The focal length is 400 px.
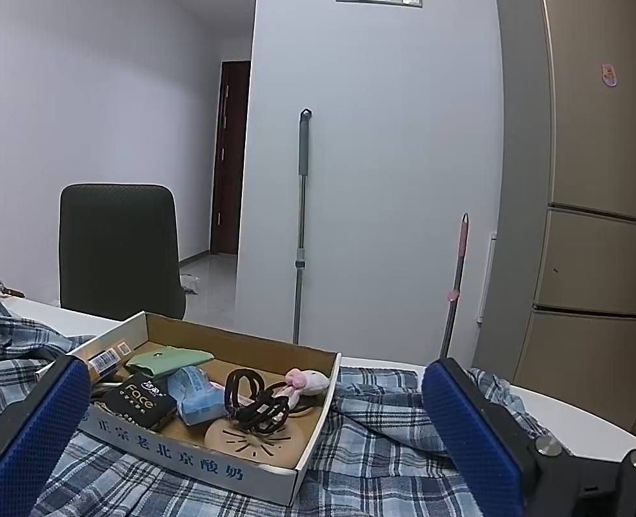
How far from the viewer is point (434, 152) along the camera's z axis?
4.382 feet

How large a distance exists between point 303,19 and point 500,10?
0.761 m

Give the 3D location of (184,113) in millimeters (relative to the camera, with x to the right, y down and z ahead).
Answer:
(-1212, -1354, 3374)

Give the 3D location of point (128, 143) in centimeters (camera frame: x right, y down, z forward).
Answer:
(-137.5, -84.9, 258.3)

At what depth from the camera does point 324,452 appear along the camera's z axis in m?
0.312

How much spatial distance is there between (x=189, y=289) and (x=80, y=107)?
168.2 centimetres

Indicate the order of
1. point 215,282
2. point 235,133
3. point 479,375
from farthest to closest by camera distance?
1. point 235,133
2. point 215,282
3. point 479,375

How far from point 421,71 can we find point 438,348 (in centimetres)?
101.9

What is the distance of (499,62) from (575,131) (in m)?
0.594

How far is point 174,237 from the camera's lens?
1.166 metres

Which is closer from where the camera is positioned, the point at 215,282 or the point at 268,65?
the point at 268,65

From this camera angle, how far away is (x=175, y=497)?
0.230m

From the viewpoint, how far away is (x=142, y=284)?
112.8 centimetres

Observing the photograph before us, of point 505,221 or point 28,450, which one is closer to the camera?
point 28,450

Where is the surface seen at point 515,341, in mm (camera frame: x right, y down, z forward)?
(563, 231, 1003)

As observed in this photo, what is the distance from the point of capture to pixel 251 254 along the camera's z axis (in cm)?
150.3

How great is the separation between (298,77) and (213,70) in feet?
9.927

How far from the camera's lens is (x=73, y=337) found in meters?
0.411

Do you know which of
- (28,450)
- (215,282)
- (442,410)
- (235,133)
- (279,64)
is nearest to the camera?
(28,450)

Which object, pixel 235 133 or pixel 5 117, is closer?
pixel 5 117

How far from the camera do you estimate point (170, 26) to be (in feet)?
9.263

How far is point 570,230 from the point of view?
842 mm

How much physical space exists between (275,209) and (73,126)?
1525 mm
